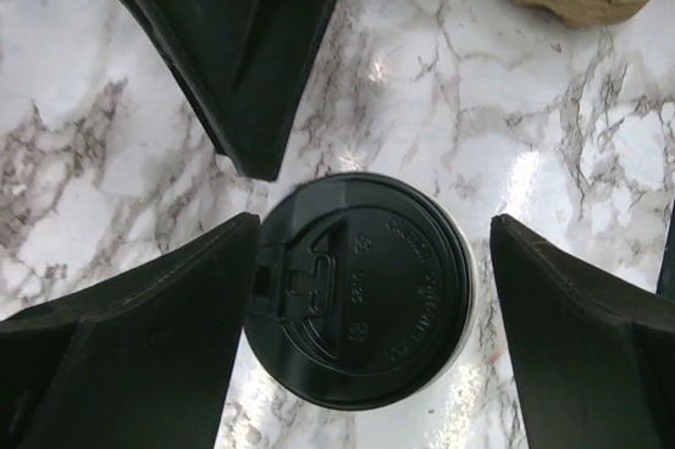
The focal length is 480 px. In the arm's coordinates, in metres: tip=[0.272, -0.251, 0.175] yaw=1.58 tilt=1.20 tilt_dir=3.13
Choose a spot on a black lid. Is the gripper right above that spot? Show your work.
Black lid: pixel (361, 295)
Spot straight below the gripper: (371, 242)
Offset right in the picture: about -0.003 m
Offset up in the picture: about -0.019 m
Picture right, in the arm's axes = (cos(yaw), sin(yaw)) = (cos(1.58), sin(1.58)) = (-0.009, 1.000)
Picture up, in the arm's axes = (-sin(yaw), cos(yaw)) = (-1.000, -0.009)
Move = offset right * picture right + offset up * picture up = -0.003 * (-0.009, 1.000) + (-0.019) * (-1.000, -0.009) = (0.019, -0.003) m
Target = tip + move = (0.272, -0.251) + (0.019, -0.003) = (0.291, -0.254) m
Length of the move = sqrt(0.019^2 + (-0.003)^2) = 0.019 m
Lined up (within 0.02 m)? 0.019 < 0.02, so yes
